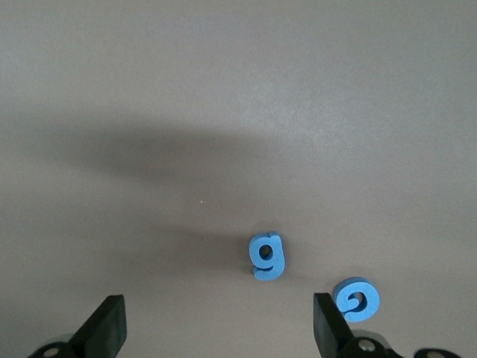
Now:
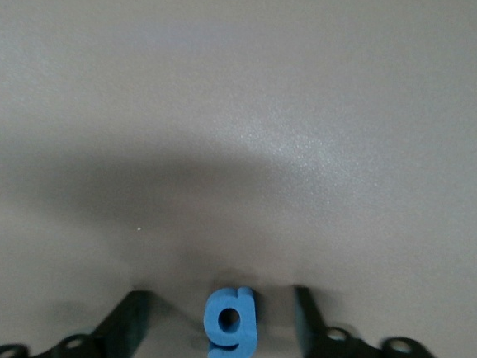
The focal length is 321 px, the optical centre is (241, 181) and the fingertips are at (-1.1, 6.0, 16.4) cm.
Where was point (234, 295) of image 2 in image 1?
[267, 236]
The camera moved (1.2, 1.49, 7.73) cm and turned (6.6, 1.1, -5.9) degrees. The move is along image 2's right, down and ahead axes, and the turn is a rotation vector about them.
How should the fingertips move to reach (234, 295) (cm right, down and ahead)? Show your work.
Same point in image 1: (267, 236)
Lens distortion: small
Without the rotation = (267, 236) rotated by (-6.6, -1.1, 5.9) degrees = (254, 277)
Disparity in x = 254 - 234 = 20 px
Pixels from centre = 254 - 241 = 13 px
Depth = (focal length * move right - pixels from centre * move ahead) / disparity = (321 * 1.2 - 13 * 7.73) / 20 = (385.2 - 100.49) / 20 = 284.71 / 20 = 14.2 cm
Right of the camera = (x - centre x) * depth / focal length = (234 - 241) * 14.2 / 321 = -0.3 cm
Down from the camera = (y - centre y) * depth / focal length = (295 - 181) * 14.2 / 321 = 5.0 cm
Offset = (right, down, depth) - fingertips = (-0.3, 5.0, 14.2) - (-1.1, 6.0, 16.4) = (0.8, -1.0, -2.2) cm
Between the fingers? maybe
